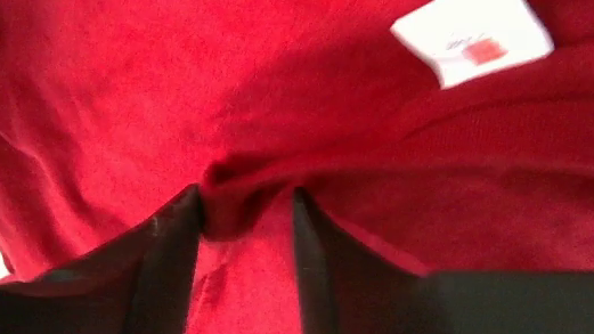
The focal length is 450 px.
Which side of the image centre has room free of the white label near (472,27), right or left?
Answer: left
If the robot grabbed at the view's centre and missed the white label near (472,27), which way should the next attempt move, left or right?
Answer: right
